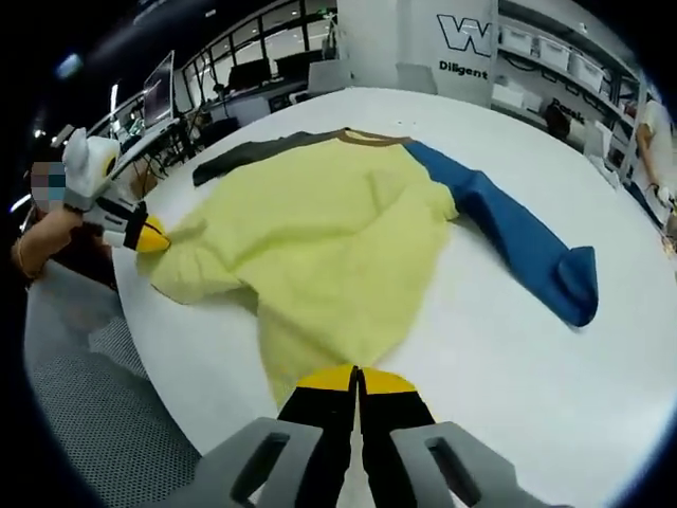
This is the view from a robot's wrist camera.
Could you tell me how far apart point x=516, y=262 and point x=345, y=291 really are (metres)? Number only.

0.161

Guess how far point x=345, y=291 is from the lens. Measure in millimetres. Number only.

167

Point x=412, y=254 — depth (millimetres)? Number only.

184

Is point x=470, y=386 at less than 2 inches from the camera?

No

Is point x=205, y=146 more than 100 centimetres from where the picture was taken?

Yes

